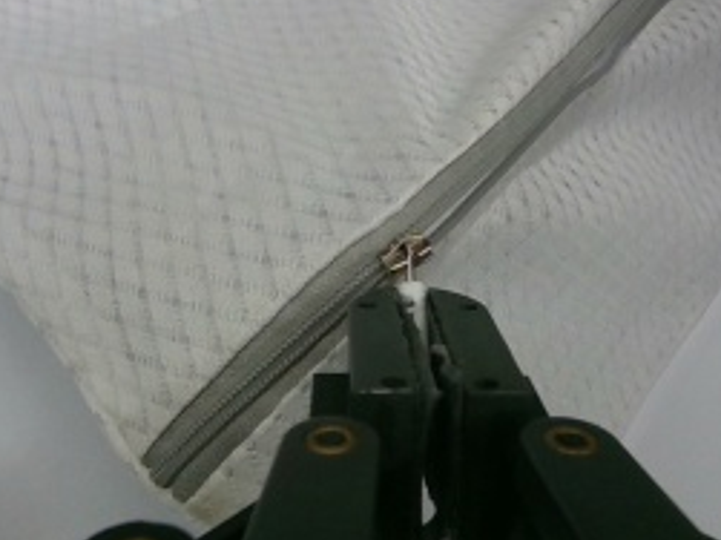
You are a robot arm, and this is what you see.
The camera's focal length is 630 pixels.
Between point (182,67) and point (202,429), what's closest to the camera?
Point (202,429).
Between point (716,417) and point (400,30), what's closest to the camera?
Point (716,417).
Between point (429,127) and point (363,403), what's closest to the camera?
Point (363,403).
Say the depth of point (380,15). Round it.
23 centimeters.
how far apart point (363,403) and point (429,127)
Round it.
14 centimeters.
